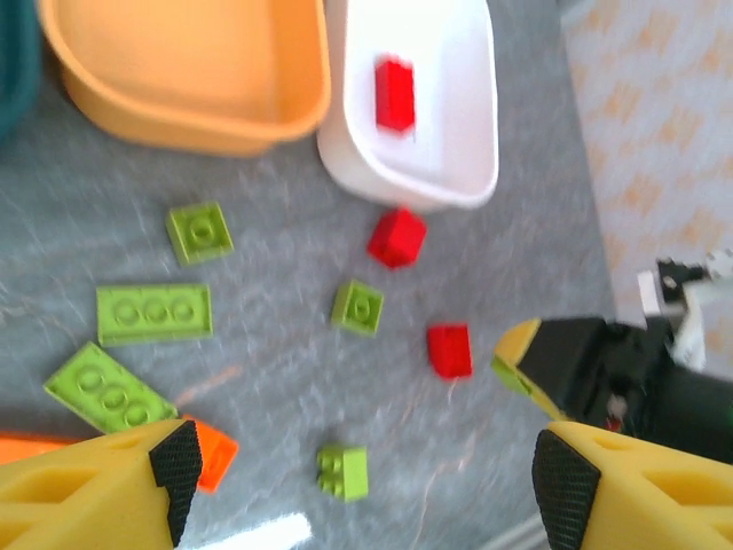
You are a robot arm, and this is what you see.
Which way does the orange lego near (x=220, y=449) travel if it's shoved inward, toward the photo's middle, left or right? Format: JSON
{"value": "right"}

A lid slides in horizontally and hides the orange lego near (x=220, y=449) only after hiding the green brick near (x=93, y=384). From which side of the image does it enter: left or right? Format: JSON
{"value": "left"}

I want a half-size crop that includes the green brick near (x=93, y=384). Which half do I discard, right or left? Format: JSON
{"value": "right"}

